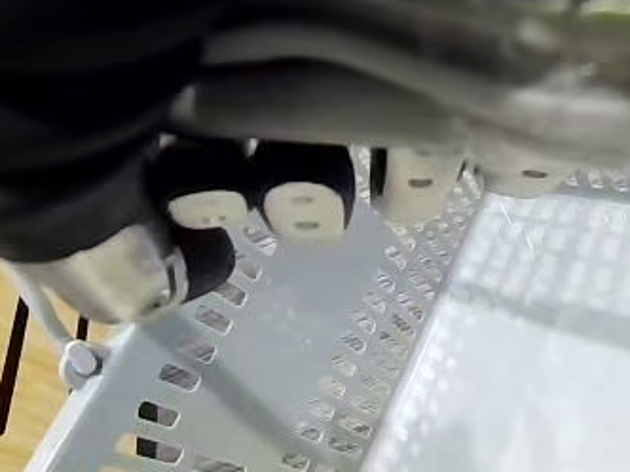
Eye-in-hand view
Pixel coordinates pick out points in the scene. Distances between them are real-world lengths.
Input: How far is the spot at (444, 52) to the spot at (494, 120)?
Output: 0.4 inches.
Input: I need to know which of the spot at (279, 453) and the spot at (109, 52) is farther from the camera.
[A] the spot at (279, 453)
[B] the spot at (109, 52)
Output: A
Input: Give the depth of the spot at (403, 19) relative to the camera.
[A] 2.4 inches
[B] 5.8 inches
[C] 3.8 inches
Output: A
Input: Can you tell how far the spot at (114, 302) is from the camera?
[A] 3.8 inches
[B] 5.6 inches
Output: A
